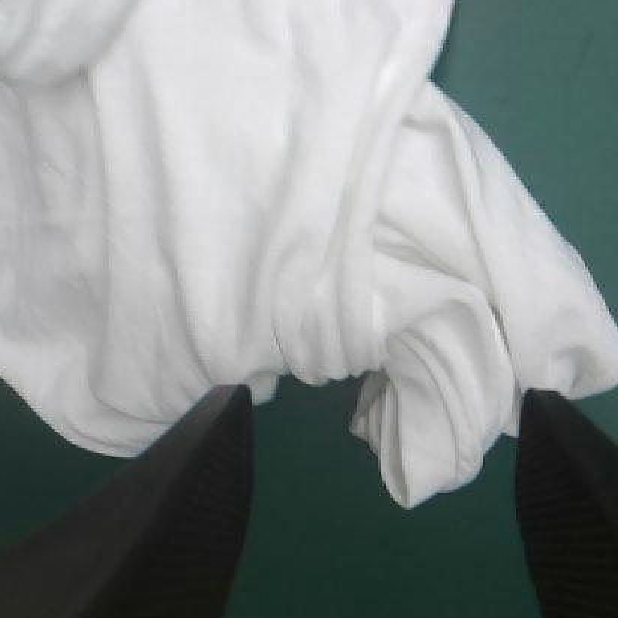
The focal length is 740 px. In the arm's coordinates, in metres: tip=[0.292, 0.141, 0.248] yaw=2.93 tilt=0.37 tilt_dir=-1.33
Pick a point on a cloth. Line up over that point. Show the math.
Cloth: pixel (189, 171)
Where the gripper would land: (445, 323)
Gap right in the picture ~ -0.098 m
Gap up in the picture ~ 0.054 m
Picture right, in the arm's axes = (cos(yaw), sin(yaw)) = (cos(2.93), sin(2.93)) = (-0.978, 0.210)
Picture up, in the arm's axes = (-sin(yaw), cos(yaw)) = (-0.210, -0.978)
Move = gap right * picture right + gap up * picture up = -0.098 * (-0.978, 0.210) + 0.054 * (-0.210, -0.978) = (0.085, -0.073) m
New position = tip + move = (0.292, 0.141) + (0.085, -0.073) = (0.377, 0.068) m
Distance to move = sqrt(0.085**2 + (-0.073)**2) = 0.112 m
Already lined up (within 0.02 m)? 0.112 >= 0.02, so no
